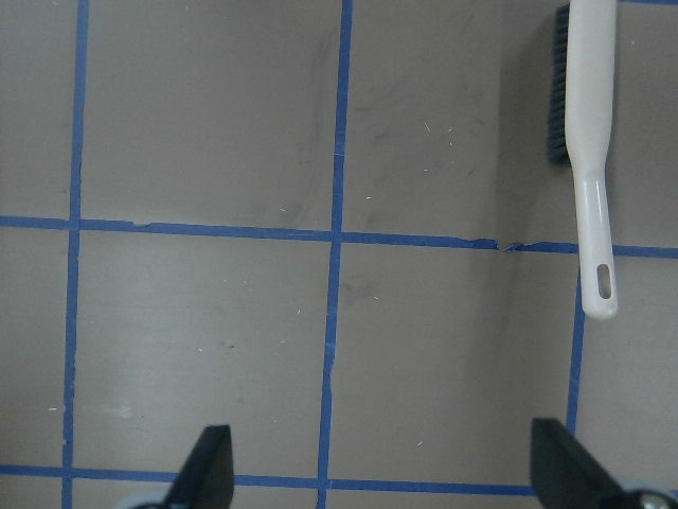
From where the picture was taken, the surface at (220, 63) is about 17.8 inches away.
From where the picture was taken, the surface at (210, 112) is about 17.9 inches away.
The depth of the surface at (245, 381) is 18.5 inches.
From the surface at (616, 128) to the surface at (210, 112) it is 15.0 inches.
The picture puts the surface at (616, 128) at a depth of 18.2 inches.
